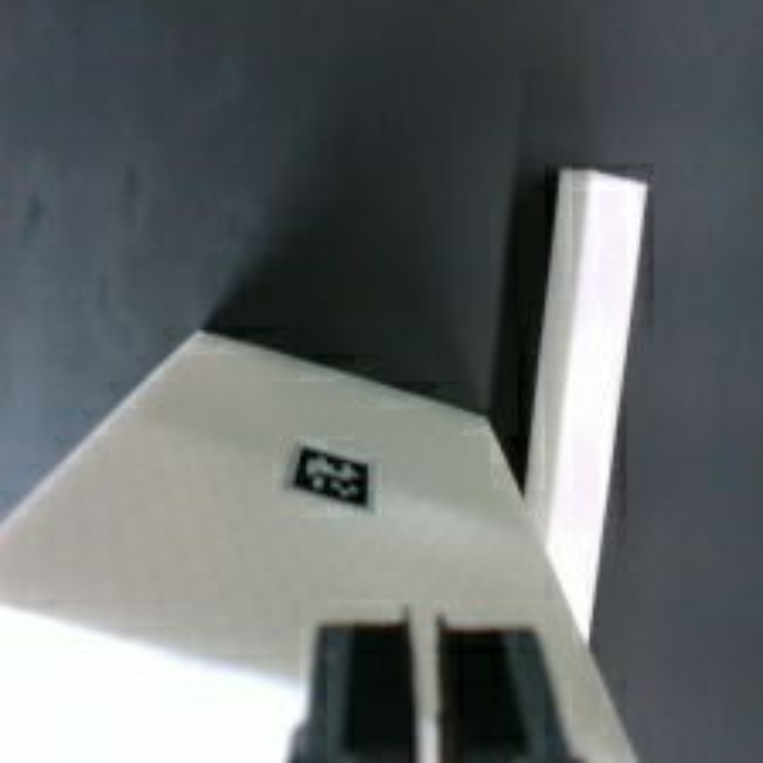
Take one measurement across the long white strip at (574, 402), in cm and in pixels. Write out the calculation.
Physical size ≈ 3.2 cm
Edge pixels: (536, 398), (618, 407)
Size in the image = √((618 - 536)² + (407 - 398)²) = 82 px
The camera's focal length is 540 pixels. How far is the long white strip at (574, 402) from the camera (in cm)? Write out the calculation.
Depth = focal length × physical size / size in the image = 540 × 3.2 / 82 = 21.1 cm
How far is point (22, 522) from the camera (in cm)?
10.5
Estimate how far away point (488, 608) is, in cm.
10.7
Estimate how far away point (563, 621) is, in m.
0.108
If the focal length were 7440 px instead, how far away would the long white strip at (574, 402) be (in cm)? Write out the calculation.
Depth = focal length × physical size / size in the image = 7440 × 3.2 / 82 = 290.3 cm
